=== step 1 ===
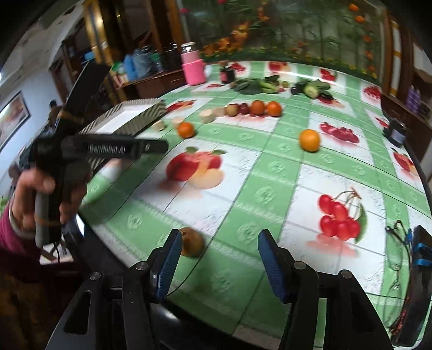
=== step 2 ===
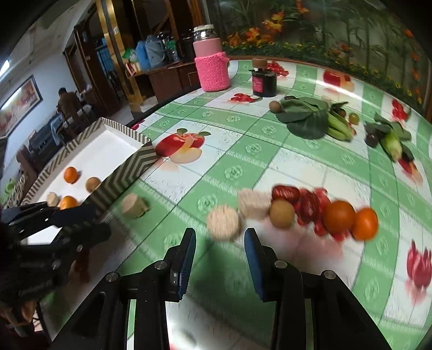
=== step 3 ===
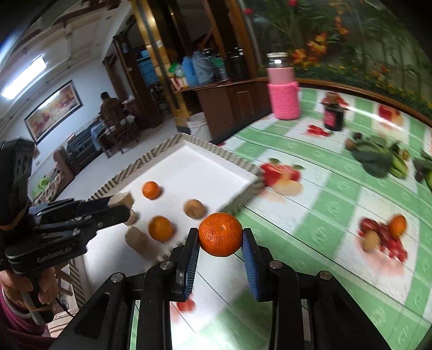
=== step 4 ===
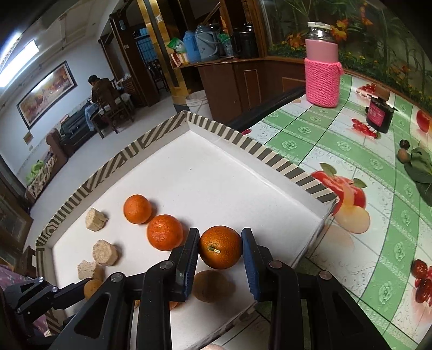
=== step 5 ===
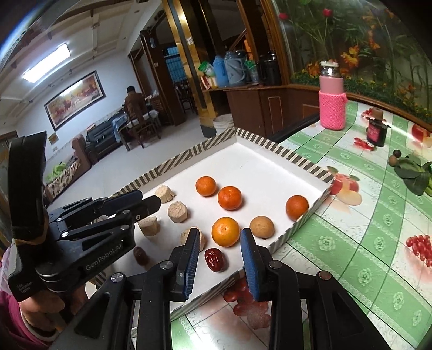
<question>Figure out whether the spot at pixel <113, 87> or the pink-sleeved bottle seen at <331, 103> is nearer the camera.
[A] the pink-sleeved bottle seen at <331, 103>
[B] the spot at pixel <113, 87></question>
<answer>A</answer>
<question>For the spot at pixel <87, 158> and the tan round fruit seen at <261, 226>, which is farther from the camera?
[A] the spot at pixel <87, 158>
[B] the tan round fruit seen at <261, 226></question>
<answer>A</answer>
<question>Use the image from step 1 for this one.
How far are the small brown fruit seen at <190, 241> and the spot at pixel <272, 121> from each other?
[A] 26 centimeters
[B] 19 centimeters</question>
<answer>A</answer>
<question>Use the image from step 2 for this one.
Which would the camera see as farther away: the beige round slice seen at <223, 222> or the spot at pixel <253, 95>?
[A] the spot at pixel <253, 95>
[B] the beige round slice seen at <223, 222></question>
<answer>A</answer>
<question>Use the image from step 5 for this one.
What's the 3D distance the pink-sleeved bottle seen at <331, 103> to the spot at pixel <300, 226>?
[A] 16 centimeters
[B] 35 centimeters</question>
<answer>B</answer>
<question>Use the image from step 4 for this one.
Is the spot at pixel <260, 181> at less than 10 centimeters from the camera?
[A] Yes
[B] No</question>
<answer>B</answer>
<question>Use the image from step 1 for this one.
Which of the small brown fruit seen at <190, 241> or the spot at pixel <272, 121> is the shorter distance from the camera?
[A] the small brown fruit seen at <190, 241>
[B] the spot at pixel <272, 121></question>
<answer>A</answer>
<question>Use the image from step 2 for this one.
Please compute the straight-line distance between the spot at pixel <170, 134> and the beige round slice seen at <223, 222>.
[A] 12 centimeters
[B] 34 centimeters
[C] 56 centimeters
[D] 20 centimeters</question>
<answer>D</answer>
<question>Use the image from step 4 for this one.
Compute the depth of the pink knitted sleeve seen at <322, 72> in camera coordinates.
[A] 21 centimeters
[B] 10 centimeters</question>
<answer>A</answer>
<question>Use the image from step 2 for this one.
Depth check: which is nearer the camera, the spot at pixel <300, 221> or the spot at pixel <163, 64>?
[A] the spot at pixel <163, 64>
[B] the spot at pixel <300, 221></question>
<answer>B</answer>
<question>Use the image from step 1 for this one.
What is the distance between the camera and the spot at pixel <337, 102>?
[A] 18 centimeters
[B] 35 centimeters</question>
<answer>B</answer>
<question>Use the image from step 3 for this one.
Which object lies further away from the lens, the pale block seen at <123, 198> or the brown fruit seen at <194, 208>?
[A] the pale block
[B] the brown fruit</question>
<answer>B</answer>
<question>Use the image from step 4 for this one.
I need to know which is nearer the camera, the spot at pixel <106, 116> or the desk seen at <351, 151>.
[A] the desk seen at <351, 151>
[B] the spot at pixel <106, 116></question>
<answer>A</answer>
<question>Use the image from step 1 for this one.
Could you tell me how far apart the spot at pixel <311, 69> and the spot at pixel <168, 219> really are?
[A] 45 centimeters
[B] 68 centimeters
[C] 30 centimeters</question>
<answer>B</answer>
